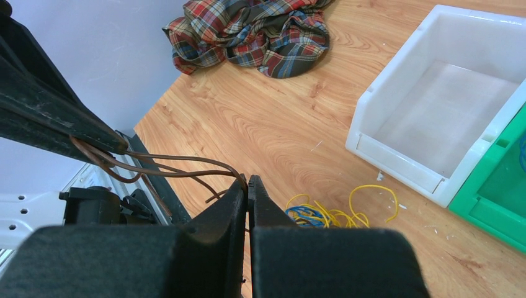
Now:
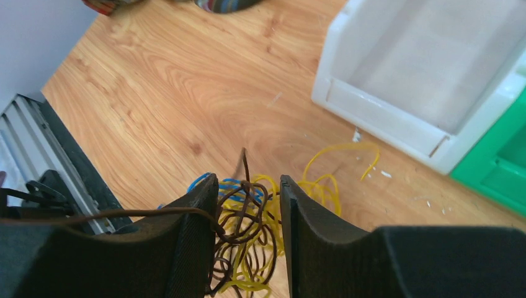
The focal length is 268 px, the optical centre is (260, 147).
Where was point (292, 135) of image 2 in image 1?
[330, 173]
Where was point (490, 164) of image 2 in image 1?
[473, 200]
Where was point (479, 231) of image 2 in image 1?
on the gripper
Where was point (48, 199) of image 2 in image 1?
[138, 210]
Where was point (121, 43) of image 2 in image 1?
[198, 96]
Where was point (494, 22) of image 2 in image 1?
[487, 96]
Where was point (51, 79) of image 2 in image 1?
[142, 120]
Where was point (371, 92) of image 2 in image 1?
[392, 144]
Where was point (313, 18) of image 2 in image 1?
[348, 86]
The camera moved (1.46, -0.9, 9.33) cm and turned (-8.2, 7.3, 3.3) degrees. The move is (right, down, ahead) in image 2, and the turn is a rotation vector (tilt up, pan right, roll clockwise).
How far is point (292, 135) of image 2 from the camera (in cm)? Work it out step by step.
Match in image 1: (330, 173)
Lens distortion: small
Corrected for the turn = (330, 173) rotated by (8.2, -7.3, -3.3) degrees = (295, 131)
Parallax in y = 131 - 135 = -4 px, too small to triangulate
Depth by eye ≈ 26.9 cm
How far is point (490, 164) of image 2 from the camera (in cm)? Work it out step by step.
Match in image 1: (473, 200)
Lens distortion: small
Corrected for the turn = (473, 200) rotated by (8.2, -7.3, -3.3) degrees = (421, 148)
Parallax in x = 421 - 490 = -69 px
Pixels from centre = 421 - 260 = 161 px
Depth = (focal length · move right - pixels from centre · move ahead) / parallax = (268 · 1.46 - 161 · 9.33) / (-69) = (391.28 - 1502.13) / (-69) = -1110.85 / (-69) = 16.1 cm
